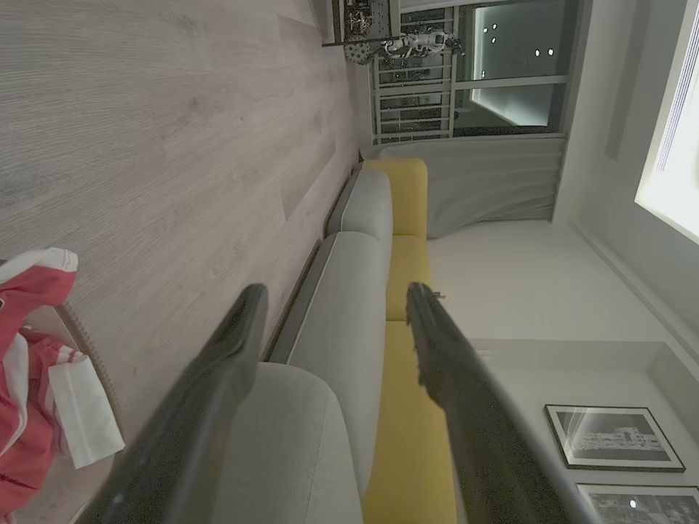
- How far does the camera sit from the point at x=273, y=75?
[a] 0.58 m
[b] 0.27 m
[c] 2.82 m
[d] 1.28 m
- d
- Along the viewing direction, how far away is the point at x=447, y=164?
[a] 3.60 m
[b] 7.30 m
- a
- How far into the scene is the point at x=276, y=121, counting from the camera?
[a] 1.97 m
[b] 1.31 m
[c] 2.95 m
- b
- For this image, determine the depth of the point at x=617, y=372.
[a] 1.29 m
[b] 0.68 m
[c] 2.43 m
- c
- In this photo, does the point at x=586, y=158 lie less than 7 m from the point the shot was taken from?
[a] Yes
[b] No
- a
